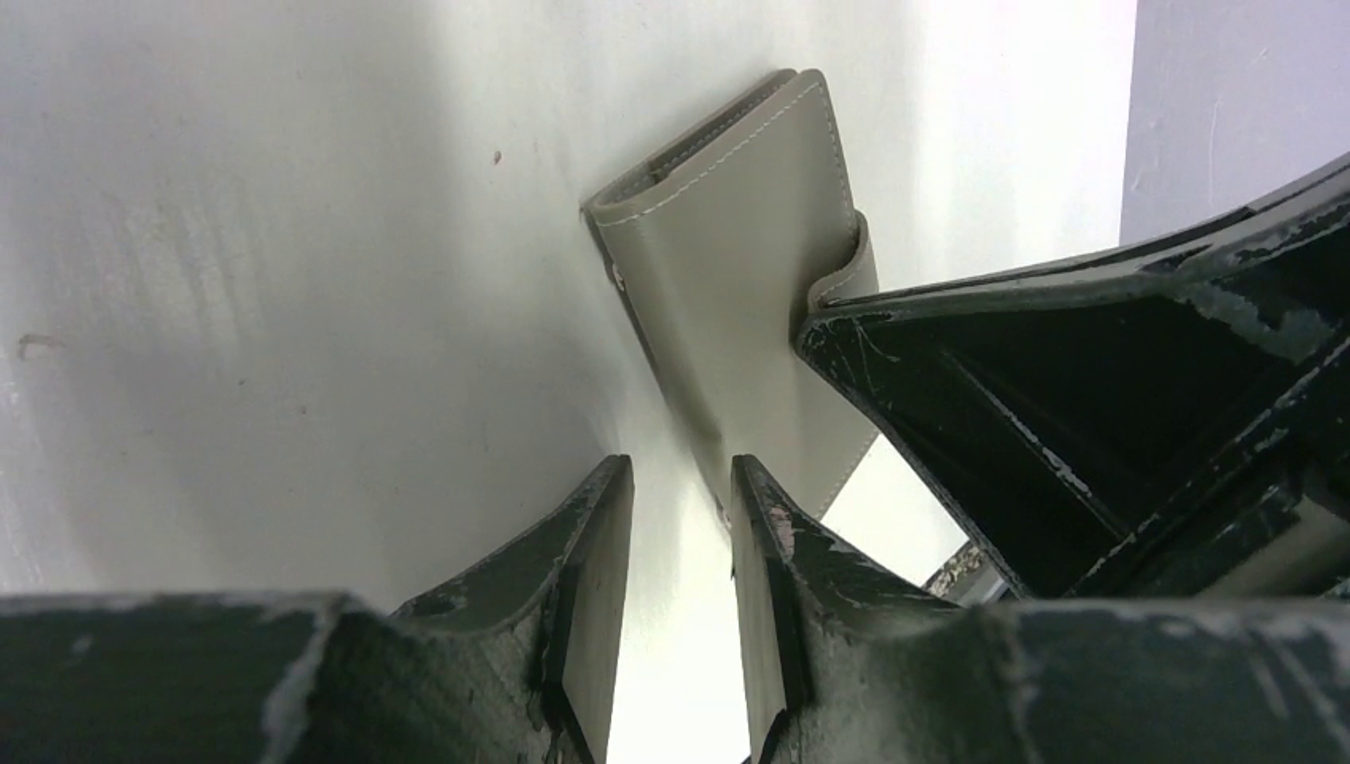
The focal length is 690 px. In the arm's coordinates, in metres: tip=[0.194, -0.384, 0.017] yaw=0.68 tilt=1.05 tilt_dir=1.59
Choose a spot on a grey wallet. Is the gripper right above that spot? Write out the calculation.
Grey wallet: at (728, 229)
Going straight down, the gripper lands at: (637, 460)
Gap right in the image ≈ 0.014 m
Gap up in the image ≈ 0.052 m
Image right, in the arm's axes = (cos(yaw), sin(yaw)) = (cos(0.68), sin(0.68)) = (0.778, 0.629)
Image up, in the arm's axes = (-sin(yaw), cos(yaw)) = (-0.629, 0.778)
Move = gap right × image right + gap up × image up = 0.014 × (0.778, 0.629) + 0.052 × (-0.629, 0.778) = (-0.022, 0.049) m
Goal = tip + move = (0.194, -0.384) + (-0.022, 0.049) = (0.172, -0.335) m
Length of the move = √((-0.022)² + 0.049²) = 0.054 m
Lined up (within 0.02 m)? 0.054 ≥ 0.02, so no
